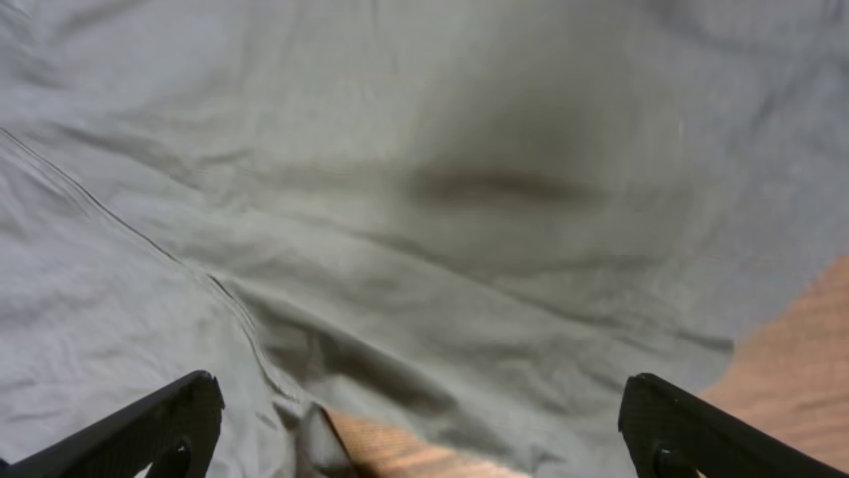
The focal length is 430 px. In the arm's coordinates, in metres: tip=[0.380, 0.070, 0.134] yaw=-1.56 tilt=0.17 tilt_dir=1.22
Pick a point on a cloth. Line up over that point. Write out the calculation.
Cloth: pixel (422, 211)
Where the gripper would land: (465, 207)
Gap right in the picture ≈ -0.023 m
Gap up in the picture ≈ -0.004 m
Picture right, in the arm's axes = (cos(yaw), sin(yaw)) = (cos(-1.56), sin(-1.56)) = (0.011, -1.000)
Picture up, in the arm's axes = (-sin(yaw), cos(yaw)) = (1.000, 0.011)
Move = gap right × picture right + gap up × picture up = -0.023 × (0.011, -1.000) + (-0.004) × (1.000, 0.011) = (-0.004, 0.023) m
Goal = tip + move = (0.380, 0.070) + (-0.004, 0.023) = (0.376, 0.093) m
Length of the move = √((-0.004)² + 0.023²) = 0.023 m
Lined up to begin with (within 0.02 m)? 0.023 ≥ 0.02, so no
